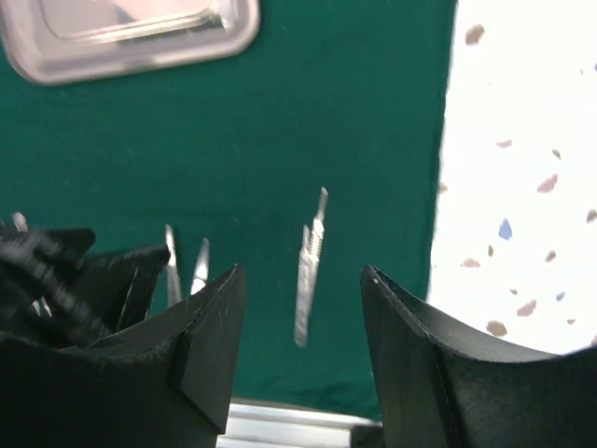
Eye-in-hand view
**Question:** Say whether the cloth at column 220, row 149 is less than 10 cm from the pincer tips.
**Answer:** Nope

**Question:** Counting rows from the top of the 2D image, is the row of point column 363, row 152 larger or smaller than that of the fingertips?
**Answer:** Smaller

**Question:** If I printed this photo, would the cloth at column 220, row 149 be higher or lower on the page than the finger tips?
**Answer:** Higher

